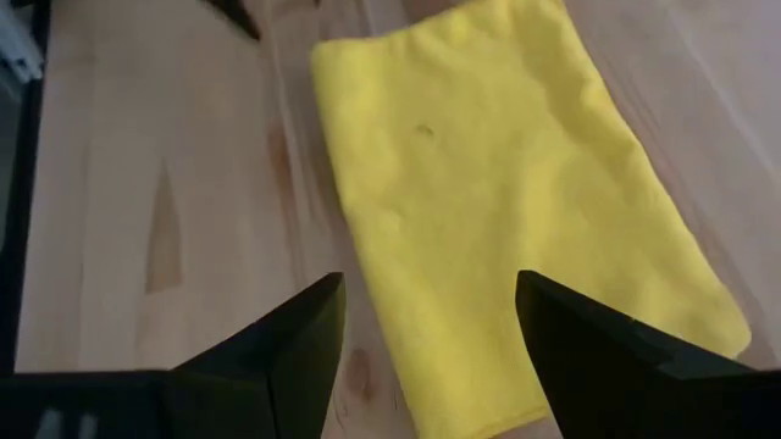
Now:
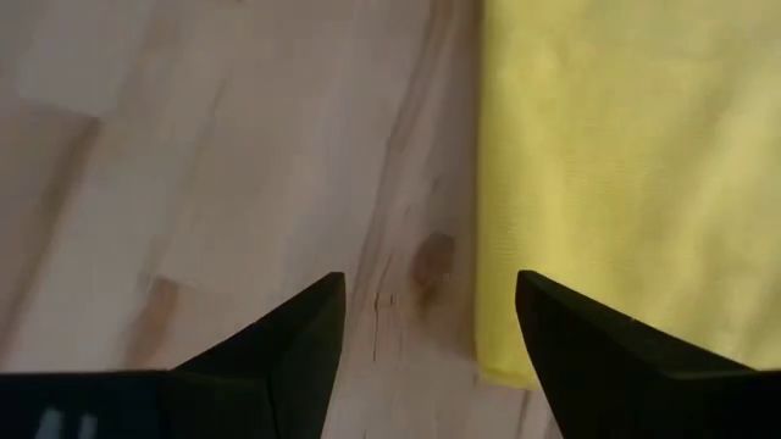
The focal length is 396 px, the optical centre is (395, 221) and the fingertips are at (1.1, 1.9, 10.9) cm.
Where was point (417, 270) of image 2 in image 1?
[350, 379]
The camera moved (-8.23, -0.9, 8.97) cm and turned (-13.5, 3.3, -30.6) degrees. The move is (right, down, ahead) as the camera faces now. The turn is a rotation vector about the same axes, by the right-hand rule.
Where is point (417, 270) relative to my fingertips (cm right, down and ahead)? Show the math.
Match in image 1: (350, 379)
Lens distortion: small
Corrected for the turn = (350, 379) rotated by (13.5, -3.3, 30.6) degrees = (283, 236)
Parallax in x = 283 - 417 = -134 px
Pixels from centre = 283 - 395 = -112 px
Depth = (focal length * move right - pixels from centre * move ahead) / parallax = (396 * (-8.23) - (-112) * 8.97) / (-134) = (-3259.08 - (-1004.64)) / (-134) = -2254.44 / (-134) = 16.8 cm
Right of the camera = (x - centre x) * depth / focal length = (417 - 395) * 16.8 / 396 = 0.9 cm
Down from the camera = (y - centre y) * depth / focal length = (270 - 221) * 16.8 / 396 = 2.1 cm
Offset = (right, down, depth) - fingertips = (0.9, 2.1, 16.8) - (1.1, 1.9, 10.9) = (-0.2, 0.2, 5.9) cm
Would the fingertips close on that exact spot? no
